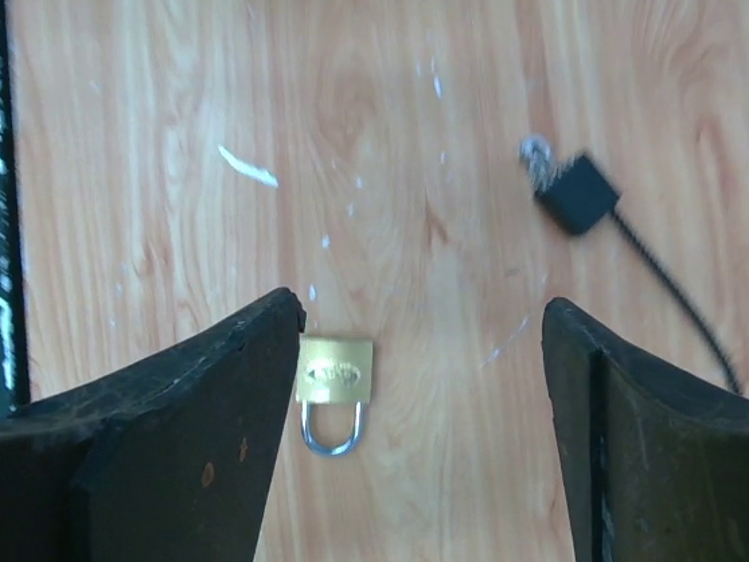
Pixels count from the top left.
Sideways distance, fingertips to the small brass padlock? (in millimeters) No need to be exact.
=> 47 millimetres to the left
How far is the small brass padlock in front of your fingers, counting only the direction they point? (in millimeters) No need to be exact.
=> 55 millimetres
